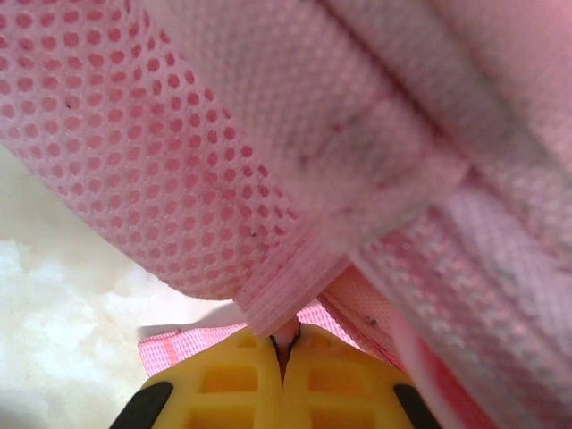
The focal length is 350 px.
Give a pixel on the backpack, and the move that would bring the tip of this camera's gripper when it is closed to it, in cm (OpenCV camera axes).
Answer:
(224,134), offset (-1.1, -5.0, -2.6)

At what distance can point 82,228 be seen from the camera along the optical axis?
0.121 meters

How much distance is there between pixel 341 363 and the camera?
0.071 m

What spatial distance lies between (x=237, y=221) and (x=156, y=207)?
0.055 feet

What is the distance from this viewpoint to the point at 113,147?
0.226 ft

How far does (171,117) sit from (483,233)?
5.8 centimetres

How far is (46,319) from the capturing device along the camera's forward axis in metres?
0.131

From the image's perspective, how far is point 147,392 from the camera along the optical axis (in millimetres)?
60

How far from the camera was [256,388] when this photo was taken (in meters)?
0.064

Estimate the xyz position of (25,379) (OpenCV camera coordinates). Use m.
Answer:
(-0.102, 0.065, 0.139)

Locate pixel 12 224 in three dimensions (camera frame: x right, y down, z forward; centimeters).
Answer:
(-9.5, 0.3, 12.4)

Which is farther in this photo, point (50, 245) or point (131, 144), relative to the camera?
point (50, 245)

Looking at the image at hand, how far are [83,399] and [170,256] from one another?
0.105 metres

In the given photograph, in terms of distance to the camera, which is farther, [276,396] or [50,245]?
[50,245]

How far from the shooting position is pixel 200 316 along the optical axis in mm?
124

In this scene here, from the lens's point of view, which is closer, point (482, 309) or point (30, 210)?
point (482, 309)

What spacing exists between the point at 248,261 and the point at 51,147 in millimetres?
44

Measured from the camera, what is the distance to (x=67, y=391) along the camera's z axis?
0.138 meters
